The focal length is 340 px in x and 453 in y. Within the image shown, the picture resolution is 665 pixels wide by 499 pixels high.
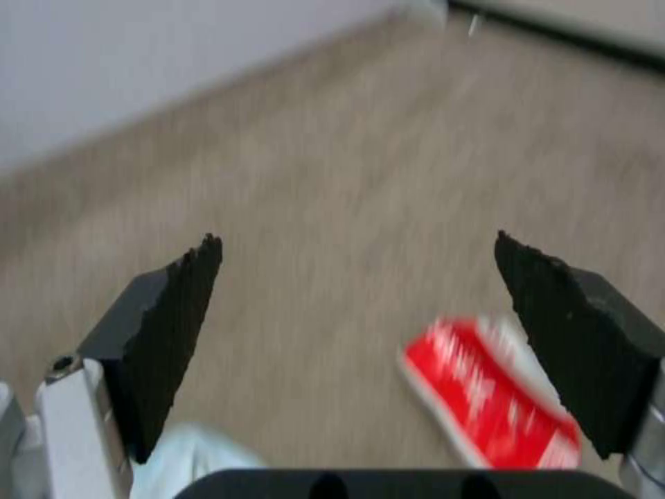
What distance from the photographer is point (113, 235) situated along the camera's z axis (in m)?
0.434

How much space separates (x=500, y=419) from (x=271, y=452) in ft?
0.665

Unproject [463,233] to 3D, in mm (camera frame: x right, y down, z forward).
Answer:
(182, -17, 474)

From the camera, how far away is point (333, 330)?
1.214 ft

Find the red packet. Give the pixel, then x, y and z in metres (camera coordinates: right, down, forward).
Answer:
[492, 392], at (0.146, 0.099, 0.311)

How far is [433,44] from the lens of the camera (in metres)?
0.903

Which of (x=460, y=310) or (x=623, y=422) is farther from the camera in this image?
(x=460, y=310)

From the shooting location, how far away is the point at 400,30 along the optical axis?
37.35 inches

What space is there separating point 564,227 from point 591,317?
49.4 centimetres

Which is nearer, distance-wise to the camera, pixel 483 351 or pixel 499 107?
pixel 483 351

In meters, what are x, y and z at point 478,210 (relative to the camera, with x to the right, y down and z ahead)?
(0.216, -0.044, 0.505)

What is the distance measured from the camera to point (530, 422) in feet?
0.958

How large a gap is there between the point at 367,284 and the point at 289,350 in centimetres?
11.4

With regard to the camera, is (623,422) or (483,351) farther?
(483,351)

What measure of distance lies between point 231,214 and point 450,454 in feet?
1.141

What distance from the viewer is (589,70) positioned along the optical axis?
85.3 centimetres

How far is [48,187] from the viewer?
18.91 inches

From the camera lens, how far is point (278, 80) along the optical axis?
2.380 feet
